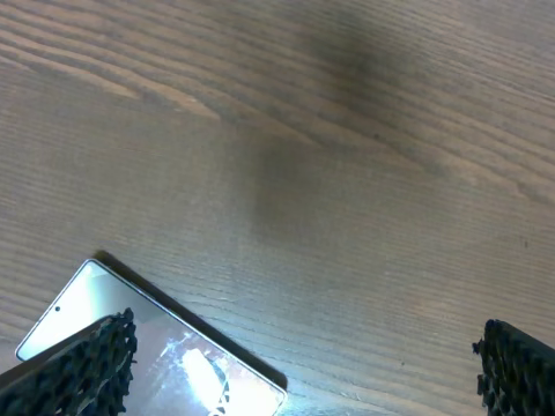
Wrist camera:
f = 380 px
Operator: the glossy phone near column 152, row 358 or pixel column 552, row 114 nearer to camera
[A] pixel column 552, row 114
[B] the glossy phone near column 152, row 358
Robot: [B]
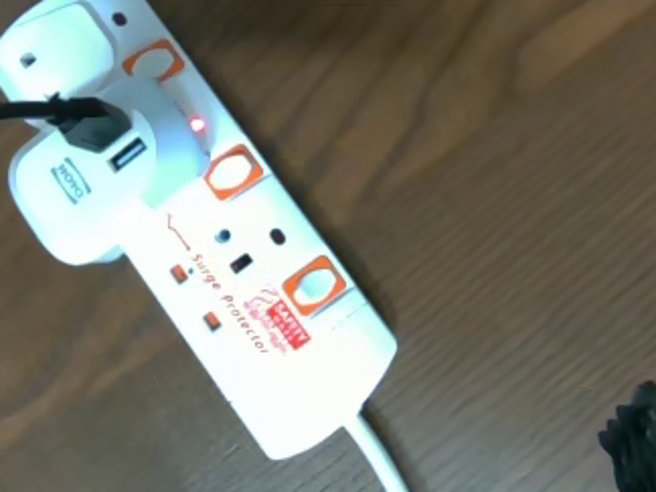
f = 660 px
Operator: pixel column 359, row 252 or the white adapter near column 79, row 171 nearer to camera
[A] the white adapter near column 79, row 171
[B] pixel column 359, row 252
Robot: [A]
